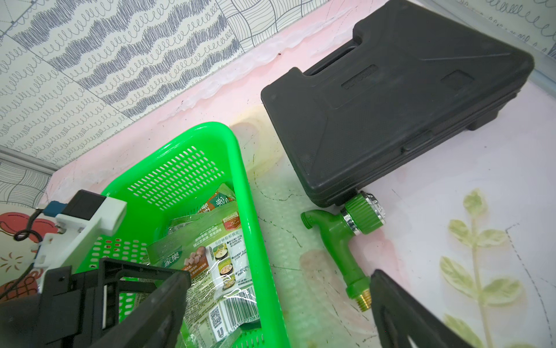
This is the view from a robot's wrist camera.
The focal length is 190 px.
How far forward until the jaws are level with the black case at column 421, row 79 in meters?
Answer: approx. 0.157 m
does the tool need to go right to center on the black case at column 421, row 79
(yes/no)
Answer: yes
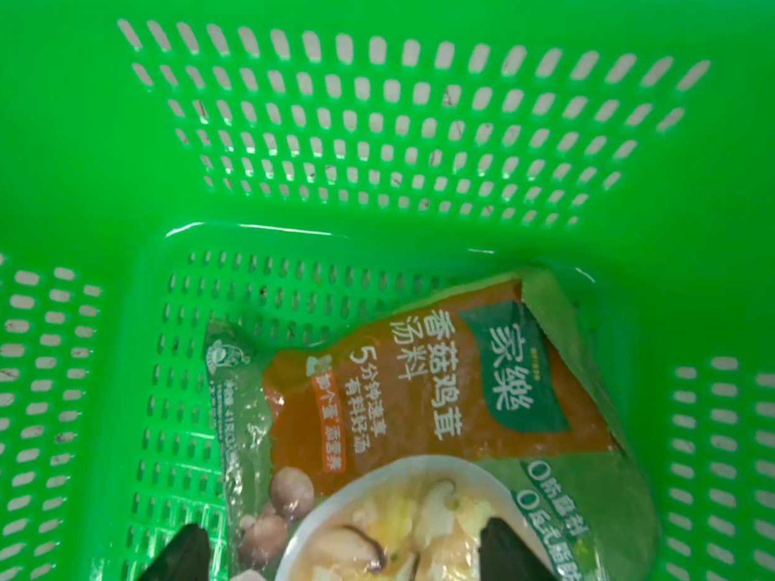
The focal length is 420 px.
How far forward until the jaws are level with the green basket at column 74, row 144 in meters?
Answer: approx. 0.064 m
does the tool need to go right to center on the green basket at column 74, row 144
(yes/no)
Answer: no
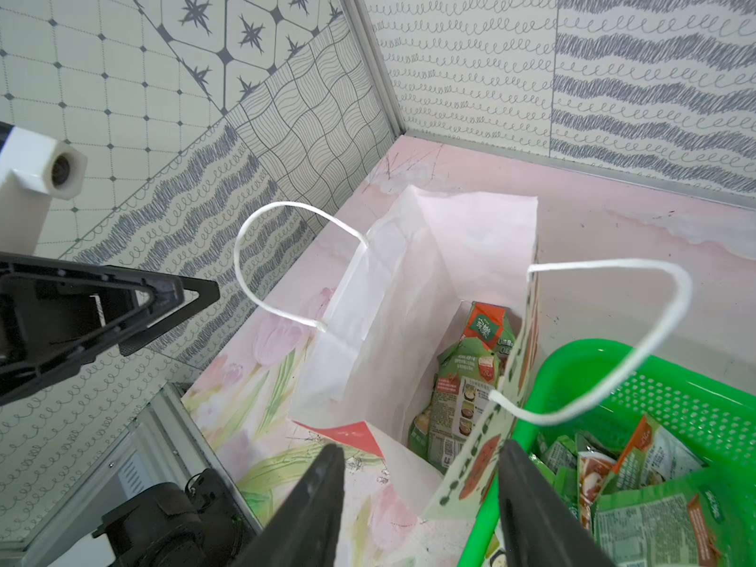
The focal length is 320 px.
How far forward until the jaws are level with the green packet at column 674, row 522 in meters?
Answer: approx. 0.090 m
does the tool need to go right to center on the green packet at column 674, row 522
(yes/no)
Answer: yes
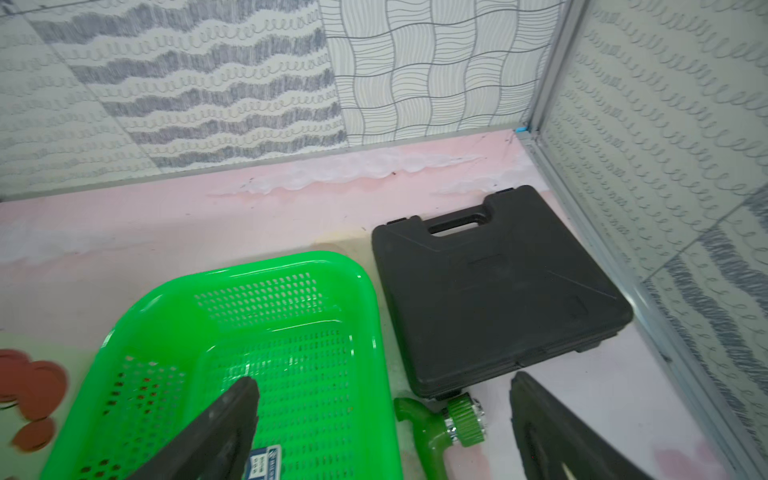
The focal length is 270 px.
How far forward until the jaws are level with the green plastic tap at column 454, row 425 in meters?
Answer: approx. 0.085 m
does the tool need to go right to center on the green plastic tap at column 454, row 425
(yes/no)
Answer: yes
